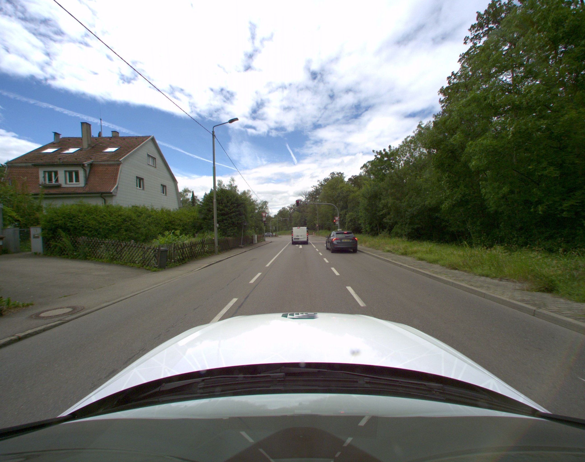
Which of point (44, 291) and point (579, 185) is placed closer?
point (44, 291)

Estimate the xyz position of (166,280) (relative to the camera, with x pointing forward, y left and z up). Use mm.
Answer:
(7649, 4536, -1767)

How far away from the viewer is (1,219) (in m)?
10.8

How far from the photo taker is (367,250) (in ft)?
48.9

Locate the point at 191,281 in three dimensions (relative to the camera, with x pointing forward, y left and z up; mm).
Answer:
(7403, 3542, -1729)

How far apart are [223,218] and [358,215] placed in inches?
981

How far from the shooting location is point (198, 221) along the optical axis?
68.0 feet

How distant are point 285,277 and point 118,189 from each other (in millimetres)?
20551

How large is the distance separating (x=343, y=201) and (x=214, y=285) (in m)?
39.6

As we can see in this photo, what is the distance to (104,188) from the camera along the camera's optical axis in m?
18.9

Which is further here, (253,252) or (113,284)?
(253,252)

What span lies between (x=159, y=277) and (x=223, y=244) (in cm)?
855

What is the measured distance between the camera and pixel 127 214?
12738 mm

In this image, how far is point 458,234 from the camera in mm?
20039

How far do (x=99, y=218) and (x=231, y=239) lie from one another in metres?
8.96

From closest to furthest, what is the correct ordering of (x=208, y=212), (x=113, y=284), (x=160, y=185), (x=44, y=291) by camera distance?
(x=44, y=291) < (x=113, y=284) < (x=208, y=212) < (x=160, y=185)

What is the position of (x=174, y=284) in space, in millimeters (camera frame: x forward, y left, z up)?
(7108, 3971, -1762)

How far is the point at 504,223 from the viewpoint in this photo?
1312 centimetres

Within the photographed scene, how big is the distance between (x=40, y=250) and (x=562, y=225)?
1041 inches

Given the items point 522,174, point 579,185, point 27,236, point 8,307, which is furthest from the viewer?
point 27,236

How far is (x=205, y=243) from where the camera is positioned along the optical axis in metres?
13.7

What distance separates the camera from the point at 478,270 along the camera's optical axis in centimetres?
655

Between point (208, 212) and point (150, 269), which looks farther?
point (208, 212)
